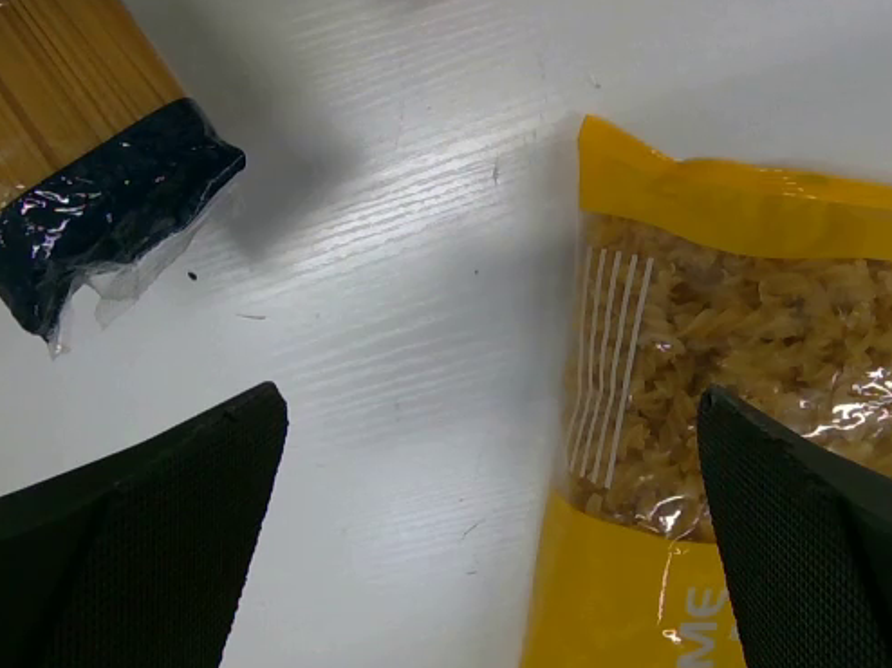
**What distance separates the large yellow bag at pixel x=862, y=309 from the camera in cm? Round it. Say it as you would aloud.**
twenty-five centimetres

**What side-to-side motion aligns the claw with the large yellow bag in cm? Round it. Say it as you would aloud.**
right by thirteen centimetres

